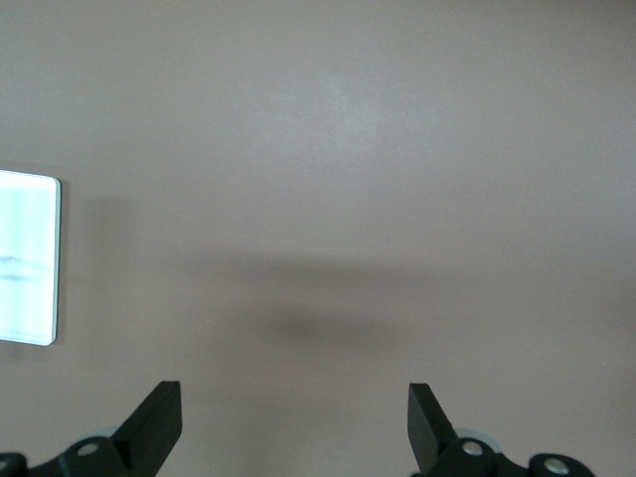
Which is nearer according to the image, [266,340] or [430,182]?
[430,182]

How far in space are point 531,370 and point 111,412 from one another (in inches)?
24.23

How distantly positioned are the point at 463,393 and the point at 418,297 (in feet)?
0.514

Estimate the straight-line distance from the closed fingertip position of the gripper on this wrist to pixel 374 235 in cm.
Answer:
36.8

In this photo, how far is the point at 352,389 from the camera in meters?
0.551

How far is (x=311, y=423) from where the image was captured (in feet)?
1.847

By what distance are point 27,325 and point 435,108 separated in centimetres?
64.5

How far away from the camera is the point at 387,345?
53.9 cm

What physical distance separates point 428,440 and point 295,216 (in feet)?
1.356

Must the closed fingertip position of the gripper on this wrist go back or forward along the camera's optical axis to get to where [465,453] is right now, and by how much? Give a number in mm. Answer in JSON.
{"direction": "back", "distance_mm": 64}

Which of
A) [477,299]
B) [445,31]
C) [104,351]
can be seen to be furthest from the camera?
[104,351]

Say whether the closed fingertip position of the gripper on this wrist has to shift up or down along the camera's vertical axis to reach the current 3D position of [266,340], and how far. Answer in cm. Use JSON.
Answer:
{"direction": "down", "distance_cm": 7.6}

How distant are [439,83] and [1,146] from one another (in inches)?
23.08

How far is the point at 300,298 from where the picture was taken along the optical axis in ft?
1.750

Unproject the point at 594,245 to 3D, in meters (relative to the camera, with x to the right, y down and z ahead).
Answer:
(0.363, 0.004, 0.506)

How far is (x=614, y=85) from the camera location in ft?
1.556

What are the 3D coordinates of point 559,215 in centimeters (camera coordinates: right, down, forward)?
(31.4, -3.6, 50.2)

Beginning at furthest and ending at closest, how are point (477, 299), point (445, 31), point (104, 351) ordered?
point (104, 351) > point (477, 299) > point (445, 31)

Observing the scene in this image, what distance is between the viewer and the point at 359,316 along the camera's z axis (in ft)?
1.752

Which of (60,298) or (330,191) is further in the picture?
(60,298)

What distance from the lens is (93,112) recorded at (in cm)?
50.5

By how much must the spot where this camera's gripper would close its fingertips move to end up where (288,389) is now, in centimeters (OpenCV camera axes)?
(-3.7, 14.9, 39.1)

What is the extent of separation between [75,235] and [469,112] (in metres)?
0.555

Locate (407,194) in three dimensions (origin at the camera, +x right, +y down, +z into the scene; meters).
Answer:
(0.114, -0.064, 0.505)

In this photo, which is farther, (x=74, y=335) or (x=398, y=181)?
(x=74, y=335)

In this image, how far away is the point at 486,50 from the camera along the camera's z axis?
0.474 m

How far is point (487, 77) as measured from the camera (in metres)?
0.479
